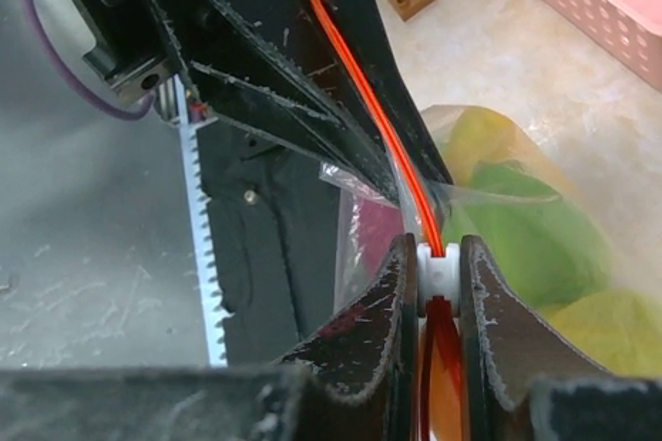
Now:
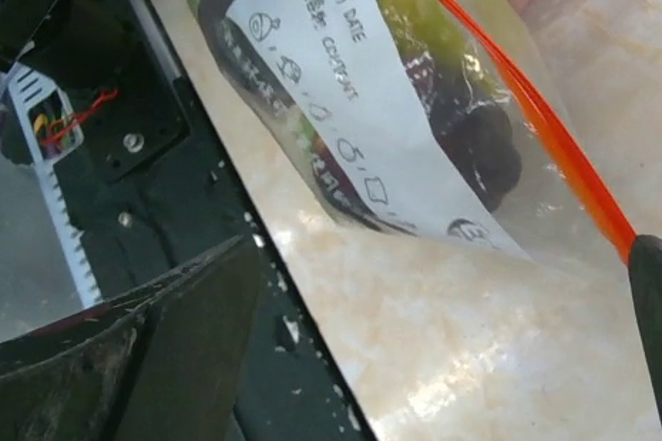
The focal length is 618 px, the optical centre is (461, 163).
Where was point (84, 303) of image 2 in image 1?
[199, 264]
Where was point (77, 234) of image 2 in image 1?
[205, 199]
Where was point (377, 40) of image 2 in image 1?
moved
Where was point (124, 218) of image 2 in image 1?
[250, 195]
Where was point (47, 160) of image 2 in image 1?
[192, 123]
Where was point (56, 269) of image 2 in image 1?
[180, 226]
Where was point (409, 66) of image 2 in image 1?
moved
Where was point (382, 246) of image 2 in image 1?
hidden
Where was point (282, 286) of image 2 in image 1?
hidden
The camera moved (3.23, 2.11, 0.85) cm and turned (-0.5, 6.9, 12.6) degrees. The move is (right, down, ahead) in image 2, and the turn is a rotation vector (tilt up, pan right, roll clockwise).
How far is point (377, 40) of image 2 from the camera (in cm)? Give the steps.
Same point in image 1: it moved, so can't triangulate
Depth: about 21.0 cm
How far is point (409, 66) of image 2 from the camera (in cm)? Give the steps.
Same point in image 1: it moved, so can't triangulate
Depth: about 21.0 cm
